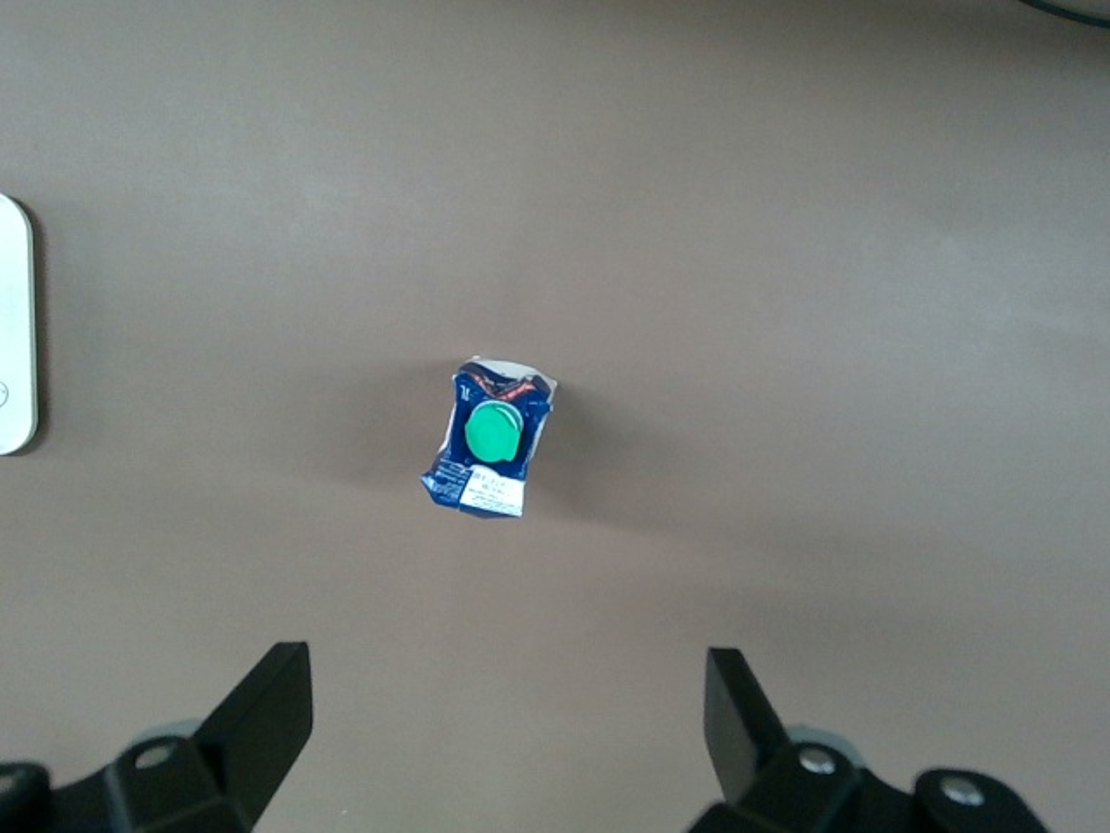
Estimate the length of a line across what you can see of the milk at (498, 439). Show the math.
Real size: about 5.2 cm
Endpoints: (447, 425), (534, 449)
Size in the image = sqrt((534 - 447)^2 + (449 - 425)^2) = 90 px
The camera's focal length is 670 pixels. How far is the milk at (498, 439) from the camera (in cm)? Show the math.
Distance from the camera = focal length * real size / size in the image = 670 * 5.2 / 90 = 38.7 cm
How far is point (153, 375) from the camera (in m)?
0.571
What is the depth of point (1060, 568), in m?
0.598
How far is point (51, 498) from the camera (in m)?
0.586
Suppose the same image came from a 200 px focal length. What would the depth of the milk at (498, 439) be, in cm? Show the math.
Distance from the camera = focal length * real size / size in the image = 200 * 5.2 / 90 = 11.6 cm
